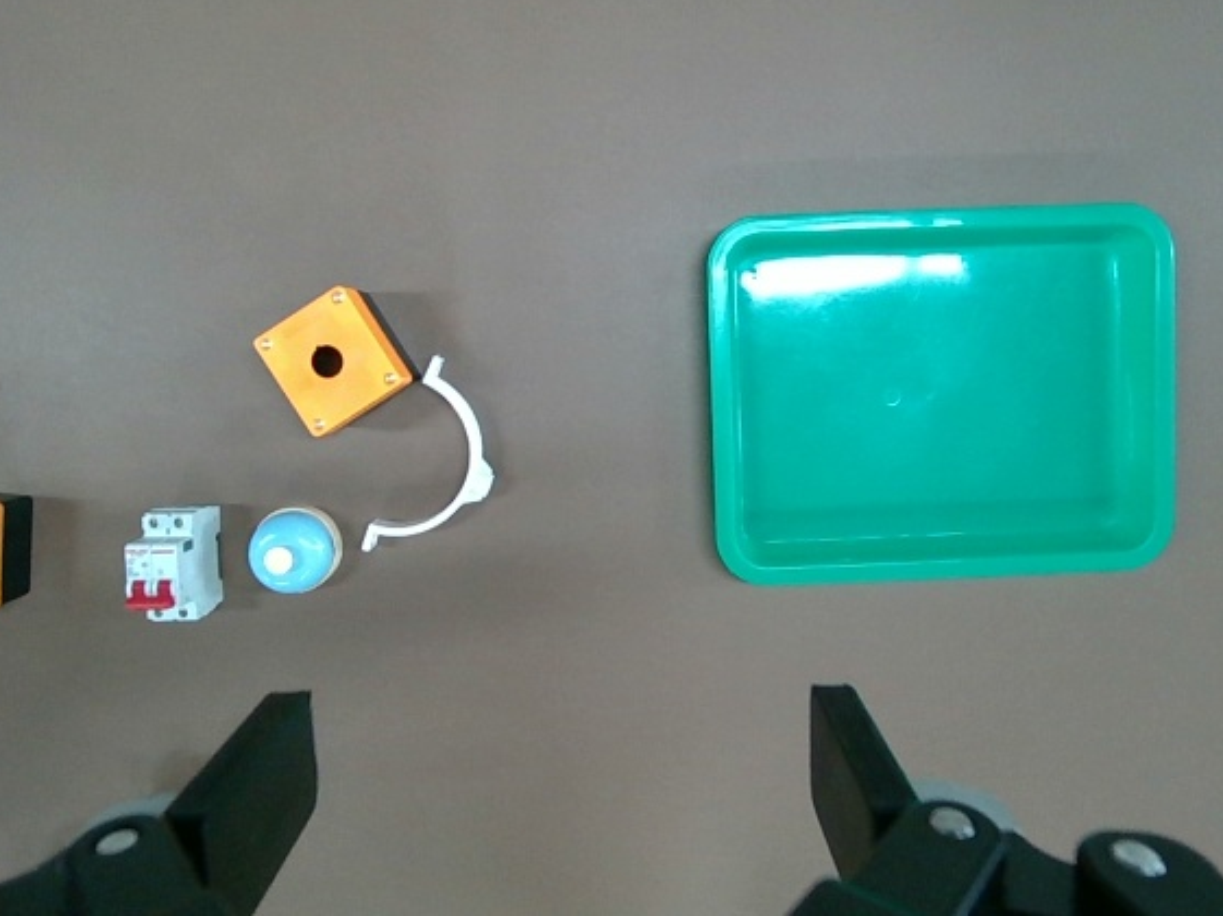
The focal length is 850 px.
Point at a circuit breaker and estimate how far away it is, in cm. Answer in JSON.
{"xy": [173, 583], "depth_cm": 56.9}
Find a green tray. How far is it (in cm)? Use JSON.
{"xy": [945, 382], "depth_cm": 62.7}
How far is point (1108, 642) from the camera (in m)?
0.64
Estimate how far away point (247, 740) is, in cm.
12.9
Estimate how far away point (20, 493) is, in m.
0.63
